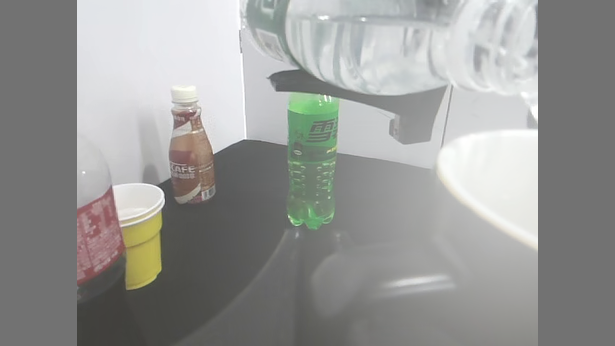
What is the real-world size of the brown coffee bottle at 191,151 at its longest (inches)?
Approximately 6.3 inches

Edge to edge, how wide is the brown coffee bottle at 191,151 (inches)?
Approximately 2.1 inches

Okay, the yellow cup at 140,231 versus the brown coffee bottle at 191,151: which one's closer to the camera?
The yellow cup

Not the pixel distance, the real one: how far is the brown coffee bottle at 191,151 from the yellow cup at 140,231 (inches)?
Approximately 6.8 inches

